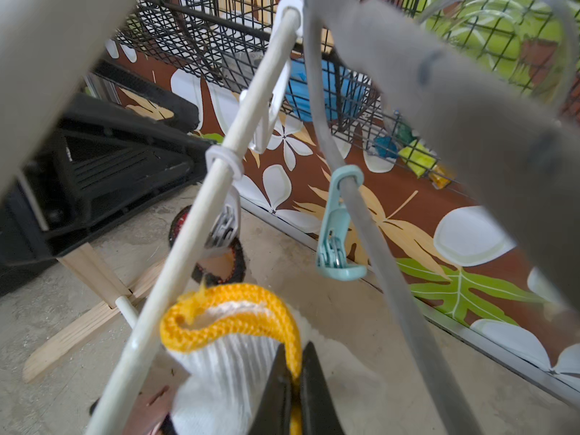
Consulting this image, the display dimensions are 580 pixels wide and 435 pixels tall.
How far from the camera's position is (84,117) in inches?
3.31

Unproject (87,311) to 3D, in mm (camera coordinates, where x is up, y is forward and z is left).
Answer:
(-122, 342, 281)

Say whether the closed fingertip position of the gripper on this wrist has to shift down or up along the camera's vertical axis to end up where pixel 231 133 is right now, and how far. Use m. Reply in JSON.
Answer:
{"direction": "up", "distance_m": 0.078}

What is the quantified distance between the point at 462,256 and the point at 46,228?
0.404m

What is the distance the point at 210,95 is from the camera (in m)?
0.417

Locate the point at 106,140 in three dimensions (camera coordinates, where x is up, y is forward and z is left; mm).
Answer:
(27, 93, 70)

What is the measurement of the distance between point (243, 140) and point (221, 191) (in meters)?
0.019

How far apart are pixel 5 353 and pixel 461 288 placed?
0.608 metres

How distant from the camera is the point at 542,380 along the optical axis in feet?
1.139

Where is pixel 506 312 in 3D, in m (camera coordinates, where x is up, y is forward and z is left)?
(-0.125, 0.339, -0.306)

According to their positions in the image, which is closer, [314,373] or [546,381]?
[314,373]

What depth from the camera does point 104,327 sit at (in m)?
0.329

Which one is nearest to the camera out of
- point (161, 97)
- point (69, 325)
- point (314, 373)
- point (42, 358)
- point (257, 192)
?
point (314, 373)

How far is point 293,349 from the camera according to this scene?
0.258 ft

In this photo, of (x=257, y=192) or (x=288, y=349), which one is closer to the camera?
(x=288, y=349)

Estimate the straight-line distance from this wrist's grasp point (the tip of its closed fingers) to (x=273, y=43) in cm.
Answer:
11.5

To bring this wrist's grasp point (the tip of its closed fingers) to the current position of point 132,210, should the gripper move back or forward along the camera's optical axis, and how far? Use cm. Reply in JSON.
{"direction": "forward", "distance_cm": 2.1}

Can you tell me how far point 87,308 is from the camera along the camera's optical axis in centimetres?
34.5

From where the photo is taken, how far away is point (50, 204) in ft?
0.311

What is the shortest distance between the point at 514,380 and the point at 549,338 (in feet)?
0.231

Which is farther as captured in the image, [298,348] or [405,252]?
[405,252]

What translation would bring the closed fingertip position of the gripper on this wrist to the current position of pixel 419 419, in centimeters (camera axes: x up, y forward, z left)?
(-17.9, 20.0, -15.6)

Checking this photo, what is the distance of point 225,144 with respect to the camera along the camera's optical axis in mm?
85

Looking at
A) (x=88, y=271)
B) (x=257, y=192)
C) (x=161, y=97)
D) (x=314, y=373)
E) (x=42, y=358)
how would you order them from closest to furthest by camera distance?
(x=314, y=373)
(x=161, y=97)
(x=88, y=271)
(x=42, y=358)
(x=257, y=192)

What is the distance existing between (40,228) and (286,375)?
10.4cm

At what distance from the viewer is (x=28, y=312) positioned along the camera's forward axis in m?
0.336

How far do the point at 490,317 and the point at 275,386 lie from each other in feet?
1.404
